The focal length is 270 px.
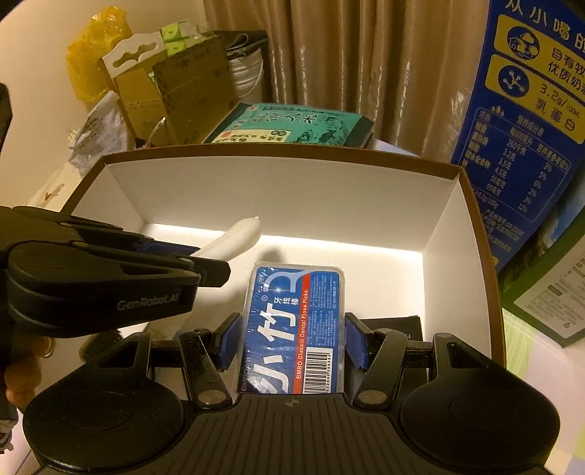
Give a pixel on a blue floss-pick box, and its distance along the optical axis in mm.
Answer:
(296, 325), 119 mm

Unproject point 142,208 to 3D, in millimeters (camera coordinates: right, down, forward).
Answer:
(-176, -52, 283)

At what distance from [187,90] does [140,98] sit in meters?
0.171

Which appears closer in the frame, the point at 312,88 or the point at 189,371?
the point at 189,371

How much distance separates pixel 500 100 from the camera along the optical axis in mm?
110

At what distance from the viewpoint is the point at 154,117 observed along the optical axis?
78.7cm

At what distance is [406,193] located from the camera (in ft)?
0.649

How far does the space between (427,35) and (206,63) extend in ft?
2.752

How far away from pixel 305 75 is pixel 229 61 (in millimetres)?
389

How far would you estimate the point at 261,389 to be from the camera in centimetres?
10.2

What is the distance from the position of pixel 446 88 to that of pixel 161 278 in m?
1.187

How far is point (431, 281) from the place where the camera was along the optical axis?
22.0 centimetres

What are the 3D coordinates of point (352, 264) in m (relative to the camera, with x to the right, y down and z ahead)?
(0.058, 0.011, 0.258)

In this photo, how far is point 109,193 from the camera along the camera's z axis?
0.786 ft

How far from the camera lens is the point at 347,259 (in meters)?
0.261

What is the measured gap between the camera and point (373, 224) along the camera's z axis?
0.772 feet

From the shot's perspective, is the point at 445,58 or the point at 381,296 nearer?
the point at 381,296

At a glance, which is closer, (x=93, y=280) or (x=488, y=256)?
(x=93, y=280)
